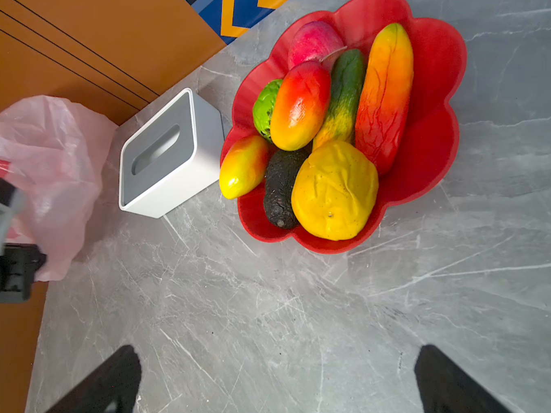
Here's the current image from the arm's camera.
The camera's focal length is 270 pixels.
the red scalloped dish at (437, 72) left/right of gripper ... right
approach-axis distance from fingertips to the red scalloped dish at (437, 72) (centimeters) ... 19.1
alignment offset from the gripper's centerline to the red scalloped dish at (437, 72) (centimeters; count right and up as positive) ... 13.6, 7.5
